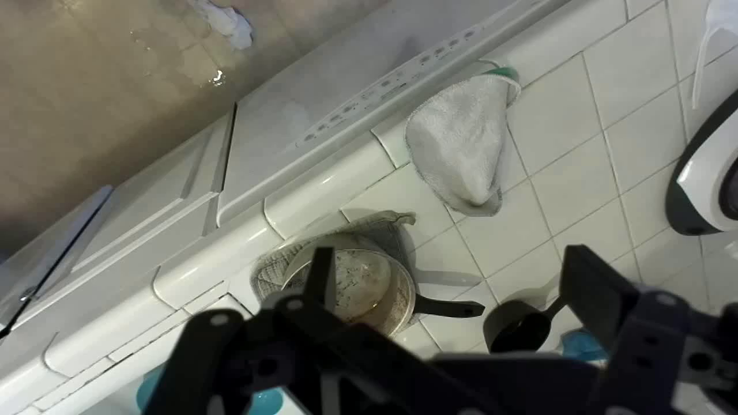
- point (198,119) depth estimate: 52.8 inches
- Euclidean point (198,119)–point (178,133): 3.1 inches
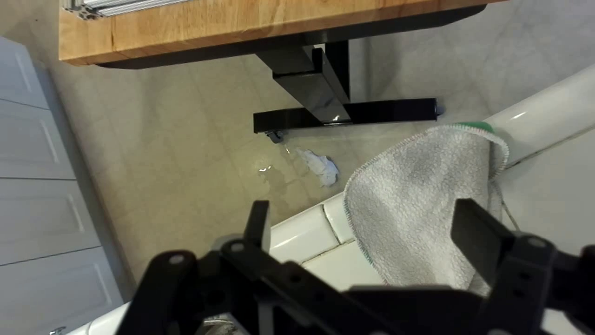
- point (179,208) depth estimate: 58.9 inches
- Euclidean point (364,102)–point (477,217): 41.0 inches
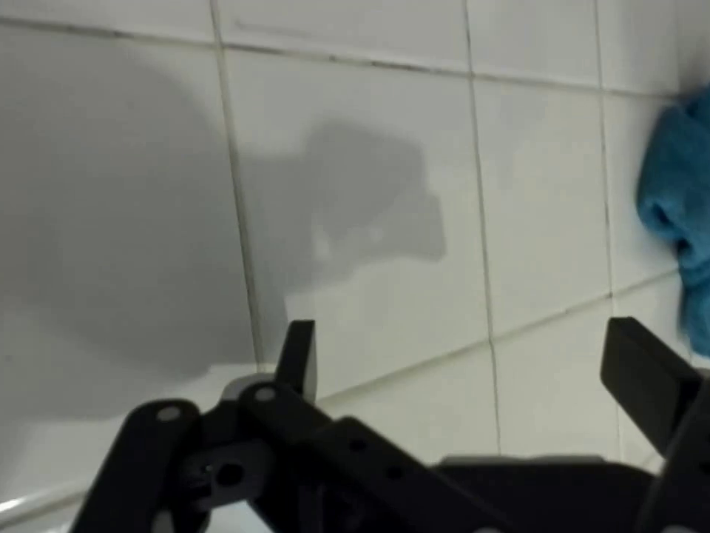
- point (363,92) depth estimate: 7.8 inches
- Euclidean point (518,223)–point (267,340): 5.6 inches
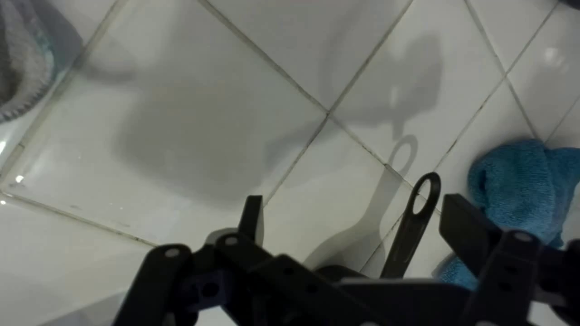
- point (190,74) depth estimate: 6.1 inches
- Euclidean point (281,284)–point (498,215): 9.5 inches
